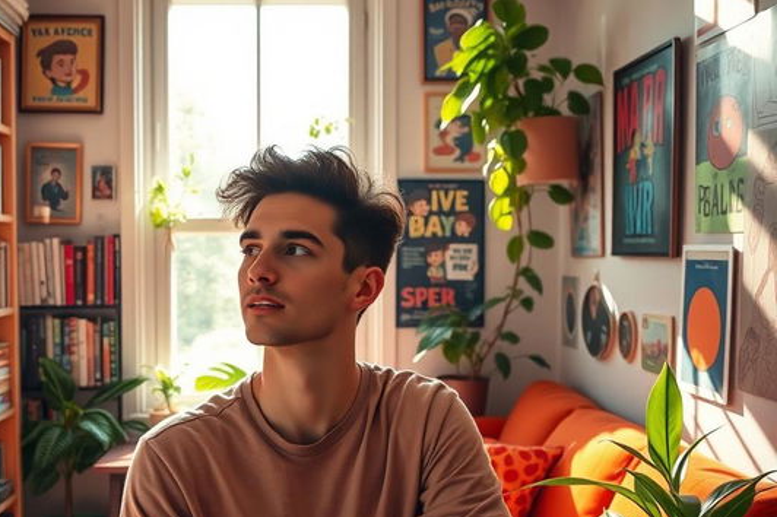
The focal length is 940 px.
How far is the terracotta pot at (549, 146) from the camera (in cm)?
343.4
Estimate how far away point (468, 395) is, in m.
3.762
